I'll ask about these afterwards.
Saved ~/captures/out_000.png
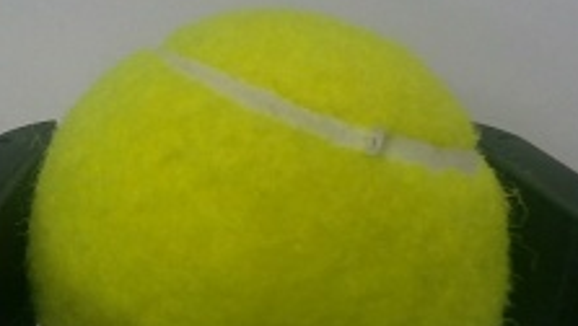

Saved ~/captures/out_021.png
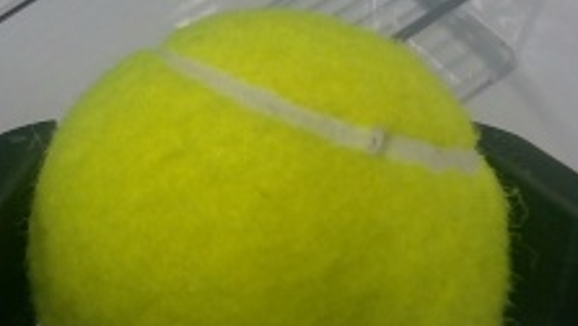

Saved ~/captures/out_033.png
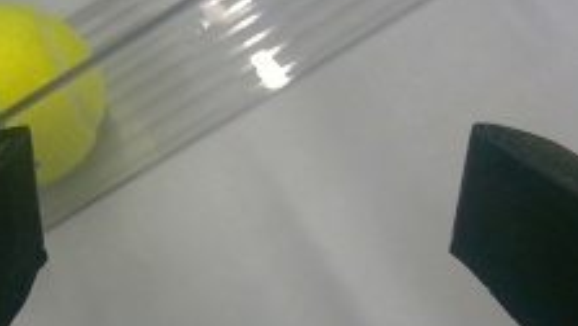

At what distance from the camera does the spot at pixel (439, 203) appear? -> ~209 millimetres
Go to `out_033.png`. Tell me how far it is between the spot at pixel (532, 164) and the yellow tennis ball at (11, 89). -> ~152 millimetres
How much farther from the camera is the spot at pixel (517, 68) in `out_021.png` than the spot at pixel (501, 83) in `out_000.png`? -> 44 millimetres
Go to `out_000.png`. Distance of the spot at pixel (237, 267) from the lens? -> ~63 millimetres
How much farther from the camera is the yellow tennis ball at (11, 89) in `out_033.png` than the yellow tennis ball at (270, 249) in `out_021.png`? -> 109 millimetres
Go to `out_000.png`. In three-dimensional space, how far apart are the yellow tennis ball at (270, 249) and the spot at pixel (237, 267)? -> ~4 millimetres
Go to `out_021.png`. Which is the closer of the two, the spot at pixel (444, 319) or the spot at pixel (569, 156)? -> The spot at pixel (444, 319)
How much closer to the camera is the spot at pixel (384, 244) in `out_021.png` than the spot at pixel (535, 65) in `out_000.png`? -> 136 millimetres
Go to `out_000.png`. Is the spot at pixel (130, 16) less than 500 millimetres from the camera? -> Yes
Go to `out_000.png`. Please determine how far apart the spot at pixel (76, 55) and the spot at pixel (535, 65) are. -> ~168 millimetres
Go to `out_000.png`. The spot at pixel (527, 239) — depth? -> ~86 millimetres
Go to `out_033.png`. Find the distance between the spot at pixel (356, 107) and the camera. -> ~228 millimetres
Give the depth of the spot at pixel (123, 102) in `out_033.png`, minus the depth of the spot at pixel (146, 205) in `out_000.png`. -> 172 millimetres
